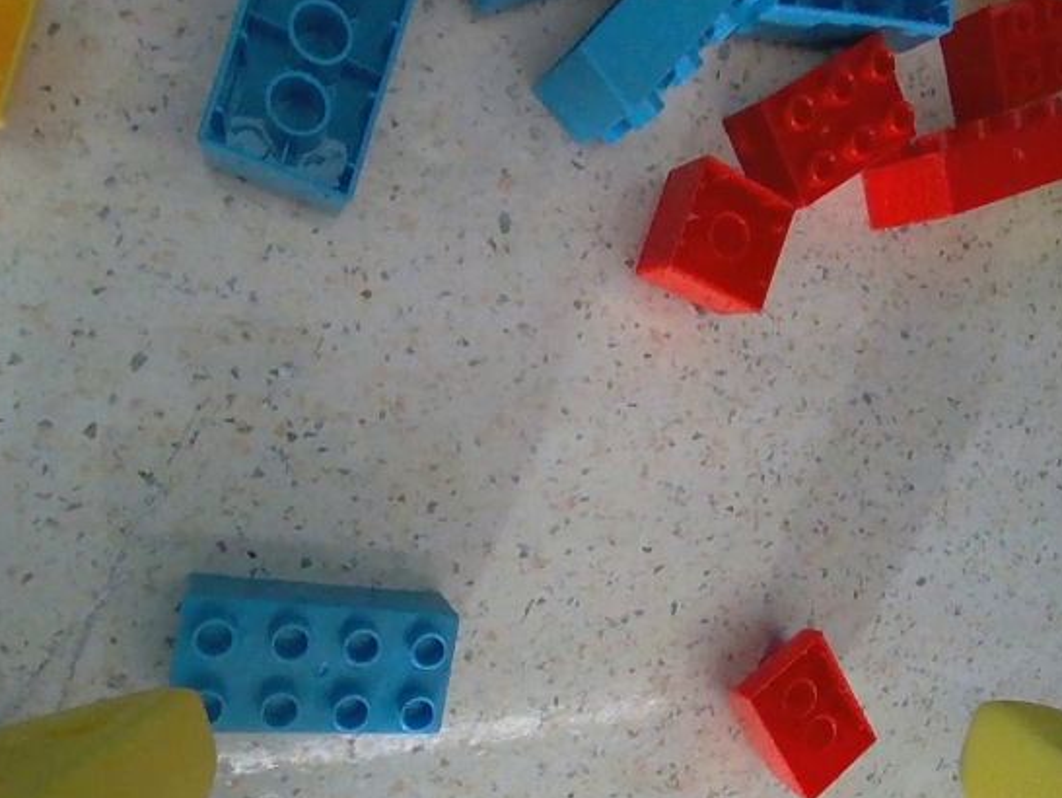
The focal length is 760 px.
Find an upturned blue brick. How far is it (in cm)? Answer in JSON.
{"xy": [306, 92], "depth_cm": 16.0}
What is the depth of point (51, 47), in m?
0.159
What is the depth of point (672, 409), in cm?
22.7
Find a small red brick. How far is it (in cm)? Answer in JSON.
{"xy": [806, 715], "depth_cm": 23.4}
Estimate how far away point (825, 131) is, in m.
0.212
